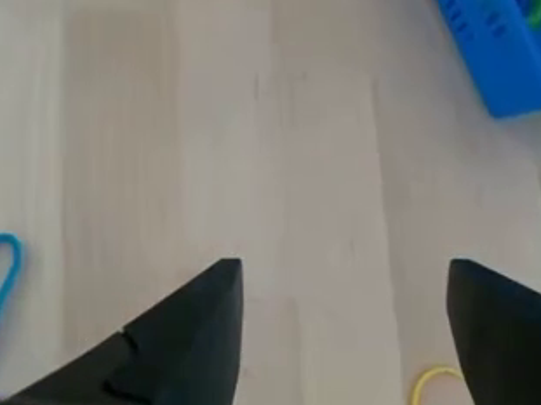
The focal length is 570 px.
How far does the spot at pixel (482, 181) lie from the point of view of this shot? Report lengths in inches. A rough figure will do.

11

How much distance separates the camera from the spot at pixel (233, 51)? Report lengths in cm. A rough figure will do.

26

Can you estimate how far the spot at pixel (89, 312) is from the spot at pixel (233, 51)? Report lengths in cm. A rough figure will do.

13

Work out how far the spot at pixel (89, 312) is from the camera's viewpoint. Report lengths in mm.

224

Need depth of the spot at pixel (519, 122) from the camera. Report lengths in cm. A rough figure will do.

30

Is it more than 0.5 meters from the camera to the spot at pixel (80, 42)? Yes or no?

no

